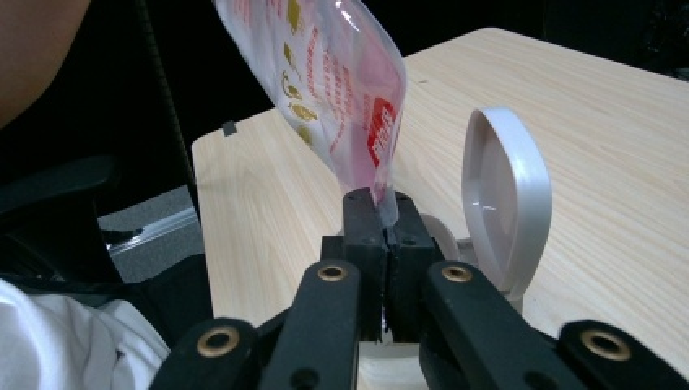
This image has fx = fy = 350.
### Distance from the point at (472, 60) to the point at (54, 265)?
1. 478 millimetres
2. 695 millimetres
2.

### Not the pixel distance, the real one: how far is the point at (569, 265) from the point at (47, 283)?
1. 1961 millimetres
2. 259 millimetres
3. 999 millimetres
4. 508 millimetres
4.

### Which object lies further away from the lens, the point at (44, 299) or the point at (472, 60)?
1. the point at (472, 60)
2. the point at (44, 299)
1.

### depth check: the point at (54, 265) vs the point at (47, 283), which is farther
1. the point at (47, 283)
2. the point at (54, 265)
2.

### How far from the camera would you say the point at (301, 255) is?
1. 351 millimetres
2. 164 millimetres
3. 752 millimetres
1.

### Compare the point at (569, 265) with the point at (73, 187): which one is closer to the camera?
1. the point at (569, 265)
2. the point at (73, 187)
1.

